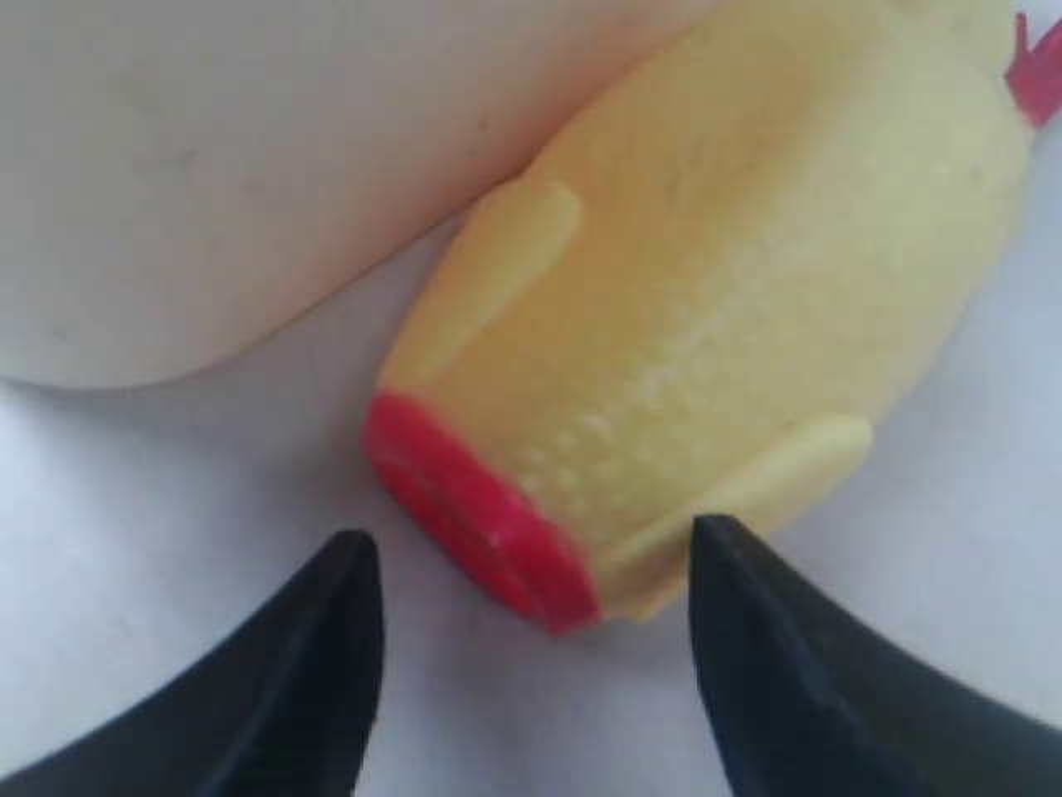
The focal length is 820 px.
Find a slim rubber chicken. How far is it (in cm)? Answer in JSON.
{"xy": [672, 327], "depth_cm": 12.0}
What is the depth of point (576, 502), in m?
0.114
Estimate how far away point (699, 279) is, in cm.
12.2
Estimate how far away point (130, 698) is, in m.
0.138
